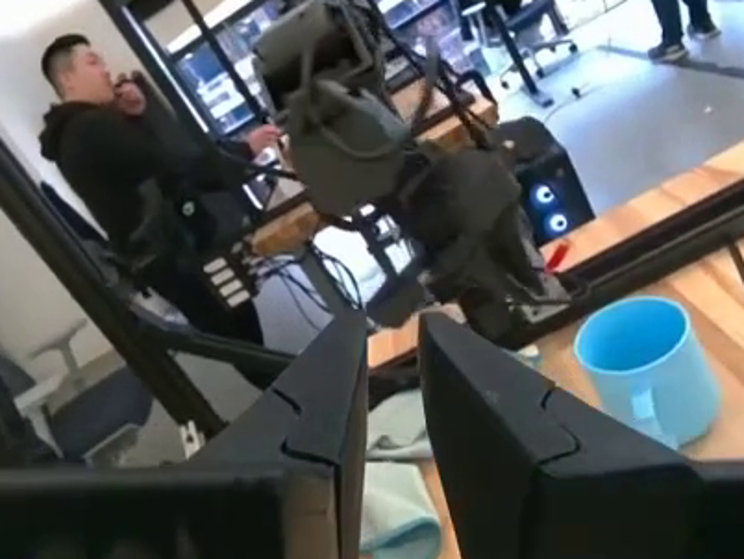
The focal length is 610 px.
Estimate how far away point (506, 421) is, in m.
0.069
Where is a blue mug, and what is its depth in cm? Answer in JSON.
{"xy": [637, 347], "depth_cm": 48.5}
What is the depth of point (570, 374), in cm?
58.3
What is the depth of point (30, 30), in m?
3.987
